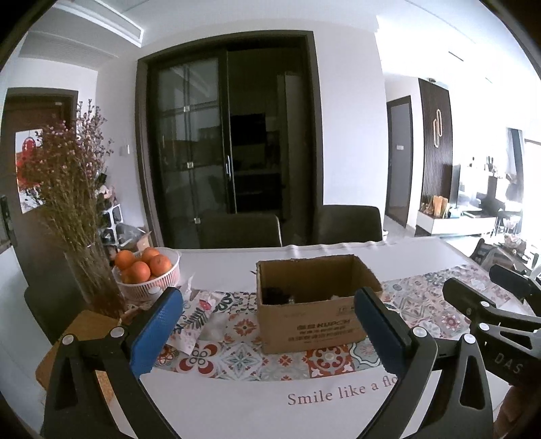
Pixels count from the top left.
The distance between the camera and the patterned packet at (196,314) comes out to 44 centimeters.
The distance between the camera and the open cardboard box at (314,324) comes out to 35 centimeters.
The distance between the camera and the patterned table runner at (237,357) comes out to 38 centimeters.
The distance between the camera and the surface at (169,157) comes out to 162 centimeters.
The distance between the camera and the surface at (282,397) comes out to 29 centimeters.
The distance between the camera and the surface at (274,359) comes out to 37 centimeters.
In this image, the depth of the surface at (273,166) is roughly 178 centimeters.
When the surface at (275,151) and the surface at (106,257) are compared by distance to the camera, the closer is the surface at (106,257).
